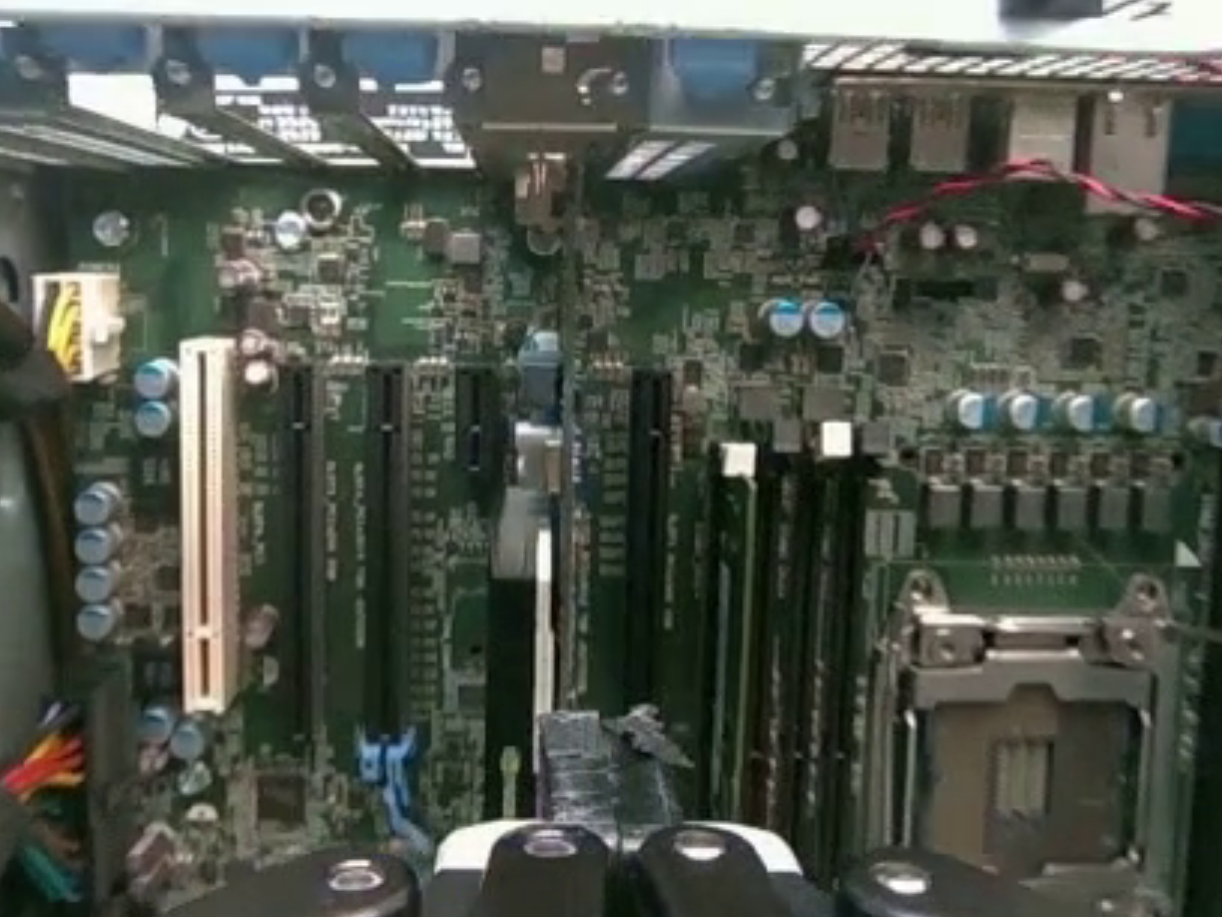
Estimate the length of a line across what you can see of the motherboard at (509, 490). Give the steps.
True size ≈ 27.4 cm
Edges: (79, 481), (1217, 506)
Apparent size = √((1217 − 79)² + (506 − 481)²) = 1138 px
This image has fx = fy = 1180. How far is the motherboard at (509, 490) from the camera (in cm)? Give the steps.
Depth = focal length × true size ÷ apparent size = 1180 × 27.4 ÷ 1138 = 28.4 cm
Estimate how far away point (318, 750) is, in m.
0.28
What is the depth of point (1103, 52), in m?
0.13
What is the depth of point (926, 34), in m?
0.12
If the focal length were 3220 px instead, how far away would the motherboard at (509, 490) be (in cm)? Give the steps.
Depth = focal length × true size ÷ apparent size = 3220 × 27.4 ÷ 1138 = 77.5 cm
